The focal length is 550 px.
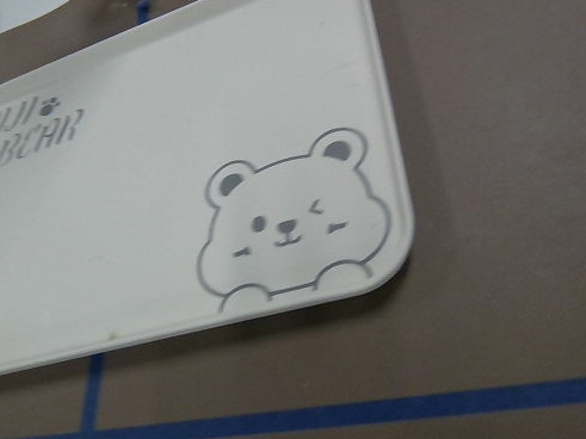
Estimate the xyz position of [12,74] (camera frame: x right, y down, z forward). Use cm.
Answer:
(-23.8, -12.3, 46.1)

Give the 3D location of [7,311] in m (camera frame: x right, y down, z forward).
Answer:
(-0.183, 0.059, 0.343)

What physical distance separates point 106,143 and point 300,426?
236 millimetres

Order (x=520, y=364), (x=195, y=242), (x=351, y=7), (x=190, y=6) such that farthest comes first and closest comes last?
(x=190, y=6) → (x=351, y=7) → (x=195, y=242) → (x=520, y=364)

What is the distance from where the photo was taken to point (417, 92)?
0.325 m

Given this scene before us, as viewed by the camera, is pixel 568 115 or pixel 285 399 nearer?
pixel 285 399

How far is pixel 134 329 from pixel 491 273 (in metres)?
0.193

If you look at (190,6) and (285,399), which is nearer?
(285,399)

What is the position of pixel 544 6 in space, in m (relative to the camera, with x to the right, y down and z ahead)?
(0.149, -0.126, 0.335)

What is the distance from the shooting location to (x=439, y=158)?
0.303 m

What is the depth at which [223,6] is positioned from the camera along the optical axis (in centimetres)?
40.8

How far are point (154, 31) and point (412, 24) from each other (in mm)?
192

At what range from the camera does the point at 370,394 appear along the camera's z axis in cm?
26.1

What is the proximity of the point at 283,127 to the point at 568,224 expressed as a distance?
167 millimetres

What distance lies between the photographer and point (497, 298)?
0.867 feet

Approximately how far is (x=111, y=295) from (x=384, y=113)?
0.194m

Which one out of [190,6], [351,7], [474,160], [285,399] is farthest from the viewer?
[190,6]

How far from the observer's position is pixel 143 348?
0.998 feet

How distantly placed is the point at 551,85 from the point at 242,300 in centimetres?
20.6

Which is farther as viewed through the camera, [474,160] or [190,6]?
[190,6]

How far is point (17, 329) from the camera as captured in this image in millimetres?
335

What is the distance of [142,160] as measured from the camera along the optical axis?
1.198 feet

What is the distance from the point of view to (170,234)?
13.00 inches
